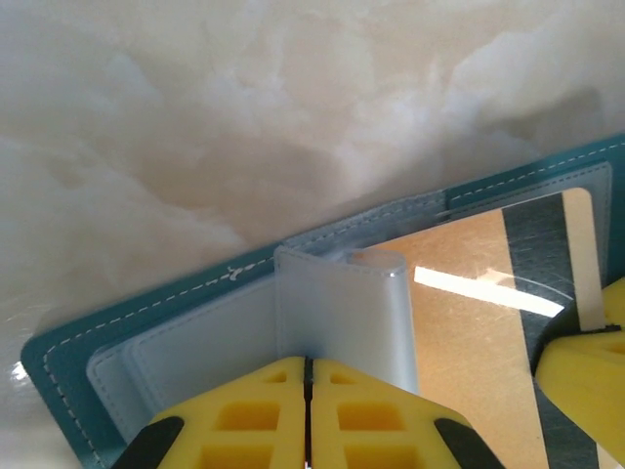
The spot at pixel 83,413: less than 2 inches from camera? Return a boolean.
false
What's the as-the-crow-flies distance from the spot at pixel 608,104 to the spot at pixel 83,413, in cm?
16.8 centimetres
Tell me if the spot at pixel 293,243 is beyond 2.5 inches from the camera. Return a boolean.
true
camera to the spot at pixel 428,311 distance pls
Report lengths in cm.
9.2 centimetres
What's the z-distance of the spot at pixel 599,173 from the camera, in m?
0.101 metres
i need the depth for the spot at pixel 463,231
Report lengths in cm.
9.0 centimetres
